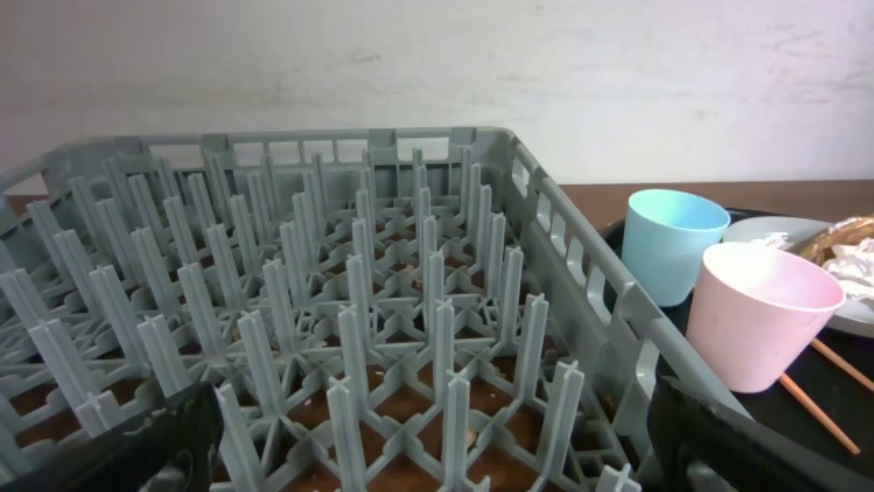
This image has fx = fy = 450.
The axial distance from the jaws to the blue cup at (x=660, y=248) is 24.9 cm.
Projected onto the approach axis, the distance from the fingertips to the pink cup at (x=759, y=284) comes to 19.8 cm.
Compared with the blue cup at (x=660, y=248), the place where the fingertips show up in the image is lower.
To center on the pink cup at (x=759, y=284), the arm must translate right.
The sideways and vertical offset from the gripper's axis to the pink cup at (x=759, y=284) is 22.8 cm to the right and 9.0 cm down.
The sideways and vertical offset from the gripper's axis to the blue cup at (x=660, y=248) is 17.9 cm to the right and 8.6 cm down.
